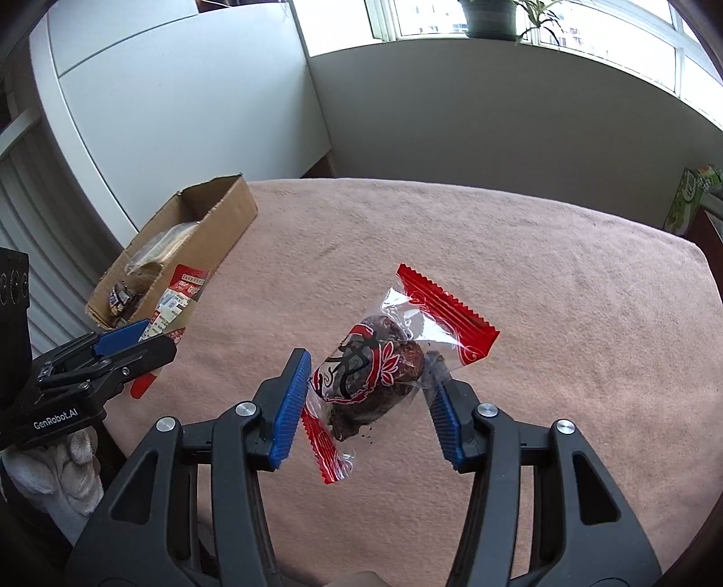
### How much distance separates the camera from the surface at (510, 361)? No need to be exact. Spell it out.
seventeen centimetres

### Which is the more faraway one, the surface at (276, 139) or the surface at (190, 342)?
the surface at (276, 139)

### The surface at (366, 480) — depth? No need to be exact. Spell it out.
fourteen centimetres

